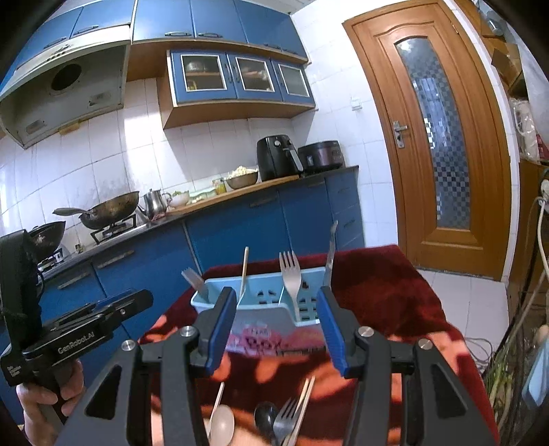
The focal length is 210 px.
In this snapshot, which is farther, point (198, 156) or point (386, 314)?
point (198, 156)

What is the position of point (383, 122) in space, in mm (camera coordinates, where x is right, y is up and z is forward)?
(717, 764, 1101)

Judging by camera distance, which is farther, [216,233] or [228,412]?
[216,233]

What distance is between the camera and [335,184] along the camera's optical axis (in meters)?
1.276

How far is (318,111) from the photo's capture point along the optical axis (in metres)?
1.429

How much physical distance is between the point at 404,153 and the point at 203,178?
1.311 metres

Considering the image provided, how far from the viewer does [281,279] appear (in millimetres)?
288

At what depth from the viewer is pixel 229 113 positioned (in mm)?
1166

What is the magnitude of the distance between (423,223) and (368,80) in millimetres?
1044

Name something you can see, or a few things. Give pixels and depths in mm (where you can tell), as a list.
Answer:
- black spoon [265, 417]: 167 mm
- chopstick [304, 405]: 177 mm
- fork [285, 420]
- light blue utensil caddy [264, 302]
- white spoon [221, 424]

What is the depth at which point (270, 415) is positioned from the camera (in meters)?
0.169

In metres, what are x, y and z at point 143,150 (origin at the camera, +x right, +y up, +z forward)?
(-0.769, 0.512, 0.976)

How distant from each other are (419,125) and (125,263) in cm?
164.9

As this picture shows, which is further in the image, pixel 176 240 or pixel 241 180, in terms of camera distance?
pixel 241 180

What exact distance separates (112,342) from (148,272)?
0.324 meters

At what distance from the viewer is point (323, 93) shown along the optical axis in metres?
1.323

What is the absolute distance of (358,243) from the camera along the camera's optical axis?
1518mm

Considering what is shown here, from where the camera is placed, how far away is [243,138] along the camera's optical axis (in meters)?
1.391
